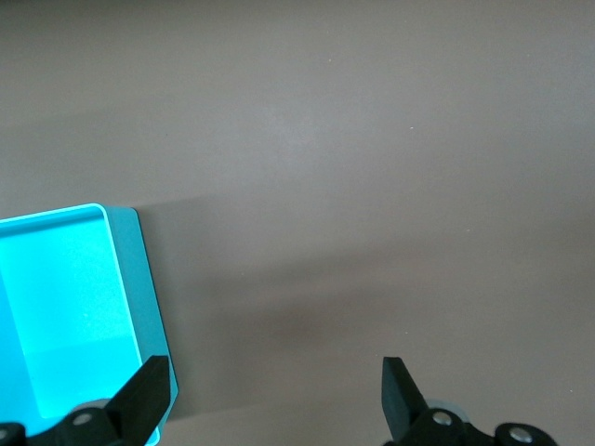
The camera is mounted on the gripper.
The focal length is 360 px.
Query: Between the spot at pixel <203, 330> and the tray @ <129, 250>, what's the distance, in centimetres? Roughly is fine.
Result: 16 centimetres.
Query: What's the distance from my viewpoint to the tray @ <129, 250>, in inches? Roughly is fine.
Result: 19 inches.
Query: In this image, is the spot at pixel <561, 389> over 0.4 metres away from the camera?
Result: Yes.
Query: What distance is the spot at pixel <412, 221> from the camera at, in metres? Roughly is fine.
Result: 0.53 metres.
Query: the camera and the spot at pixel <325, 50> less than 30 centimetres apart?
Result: No.
